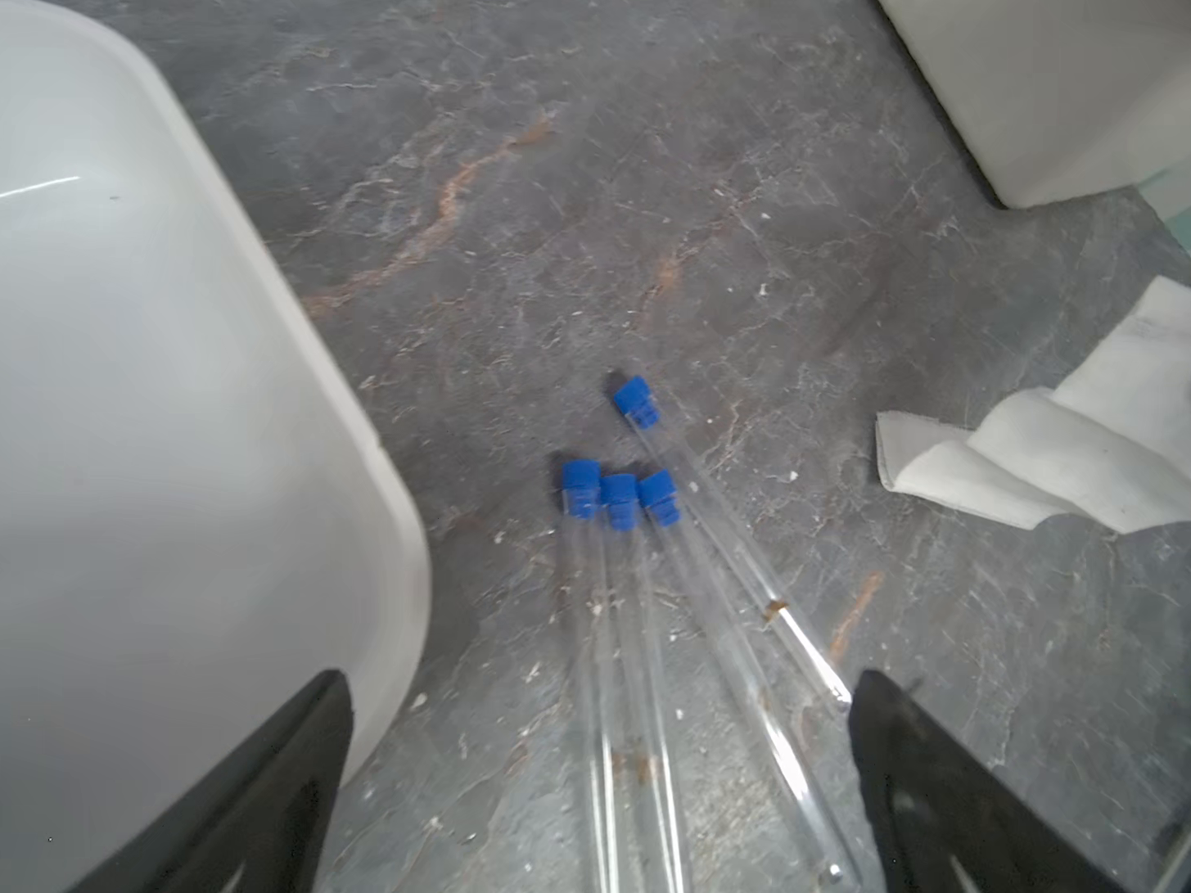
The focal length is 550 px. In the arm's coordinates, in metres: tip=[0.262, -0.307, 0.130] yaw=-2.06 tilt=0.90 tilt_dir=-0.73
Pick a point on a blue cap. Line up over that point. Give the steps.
Blue cap: at (633, 398)
Where the gripper would land: (504, 670)
Offset right in the image ≈ 0.048 m
Offset up in the image ≈ 0.101 m
Image right, in the arm's axes = (cos(yaw), sin(yaw)) = (cos(-2.06), sin(-2.06)) = (-0.470, -0.883)
Image up, in the arm's axes = (-sin(yaw), cos(yaw)) = (0.883, -0.470)
Move = offset right × image right + offset up × image up = 0.048 × (-0.470, -0.883) + 0.101 × (0.883, -0.470) = (0.067, -0.090) m
Target = tip + move = (0.262, -0.307) + (0.067, -0.090) = (0.329, -0.397) m
Distance to move = √(0.067² + (-0.090)²) = 0.112 m
Lined up to begin with (within 0.02 m)? 0.112 ≥ 0.02, so no
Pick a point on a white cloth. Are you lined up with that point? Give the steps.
White cloth: at (1120, 449)
Where the gripper would land: (504, 670)
Offset right in the image ≈ 0.198 m
Offset up in the image ≈ 0.066 m
Image right, in the arm's axes = (cos(yaw), sin(yaw)) = (cos(-2.06), sin(-2.06)) = (-0.470, -0.883)
Image up, in the arm's axes = (-sin(yaw), cos(yaw)) = (0.883, -0.470)
Move = offset right × image right + offset up × image up = 0.198 × (-0.470, -0.883) + 0.066 × (0.883, -0.470) = (-0.035, -0.206) m
Target = tip + move = (0.262, -0.307) + (-0.035, -0.206) = (0.227, -0.513) m
Distance to move = √((-0.035)² + (-0.206)²) = 0.209 m
Lined up (within 0.02 m)? 0.209 ≥ 0.02, so no
